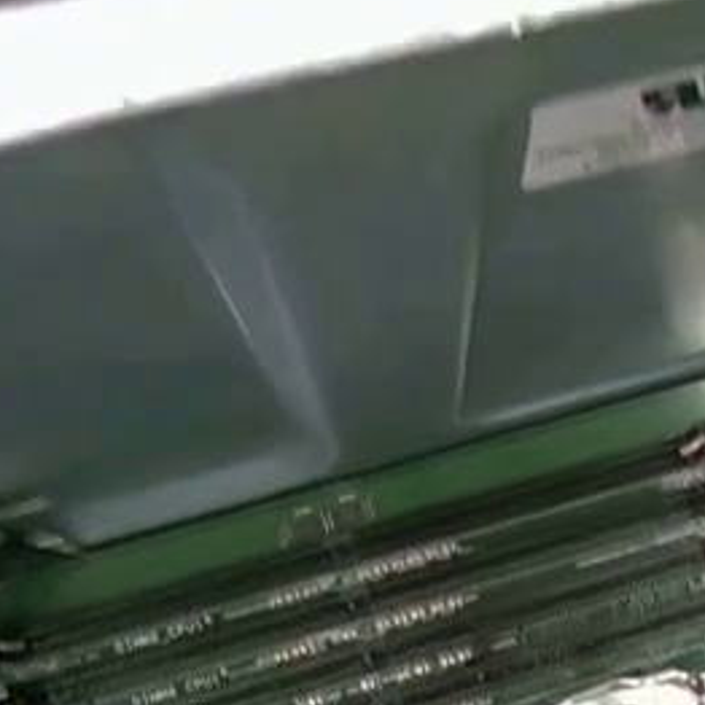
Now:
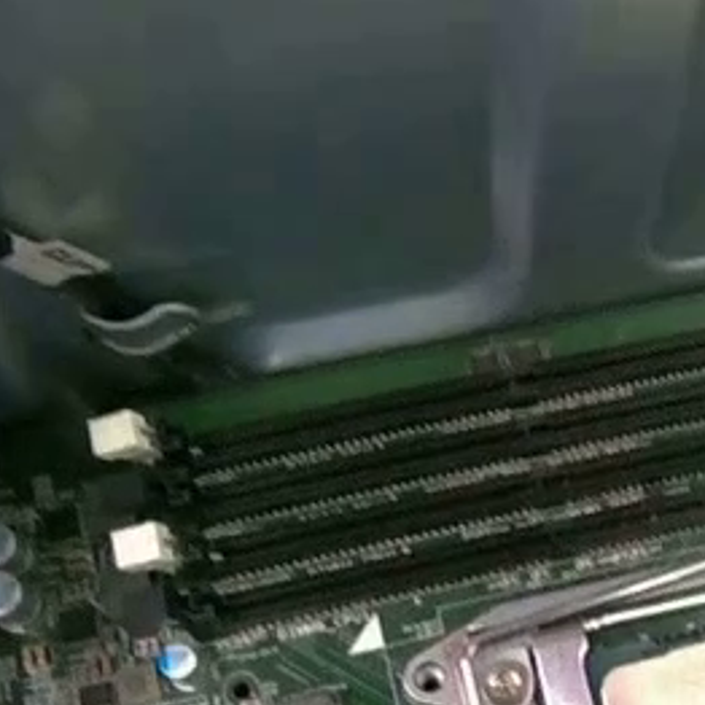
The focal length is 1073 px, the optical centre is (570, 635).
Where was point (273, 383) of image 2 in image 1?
[92, 558]
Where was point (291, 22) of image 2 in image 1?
[23, 383]
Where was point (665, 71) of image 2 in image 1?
[438, 335]
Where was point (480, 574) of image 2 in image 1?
out of view
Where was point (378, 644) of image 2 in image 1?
out of view
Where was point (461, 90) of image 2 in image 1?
[223, 379]
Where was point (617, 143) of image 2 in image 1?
[404, 374]
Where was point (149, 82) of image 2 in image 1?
out of view
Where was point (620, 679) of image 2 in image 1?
out of view
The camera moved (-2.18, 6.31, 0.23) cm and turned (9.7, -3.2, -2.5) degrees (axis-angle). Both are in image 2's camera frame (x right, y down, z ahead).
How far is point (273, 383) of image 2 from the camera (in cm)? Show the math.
Same point in image 1: (92, 558)
Lens distortion: small
With the camera's turn undone = (92, 558) rotated by (-9.7, 3.2, 2.5) degrees = (162, 721)
Shift in y = 721 − 383 = 338 px
Pixels from centre = 721 − 635 = 86 px
Depth = (focal length × move down − pixels from centre × move ahead) / shift = (1073 × 6.31 − 86 × 0.23) / 338 = (6770.63 − 19.78) / 338 = 6750.85 / 338 = 20.0 cm
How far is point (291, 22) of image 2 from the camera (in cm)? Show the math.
Same point in image 1: (23, 383)
Lens distortion: too large to triangulate
Depth ≈ 12.7 cm
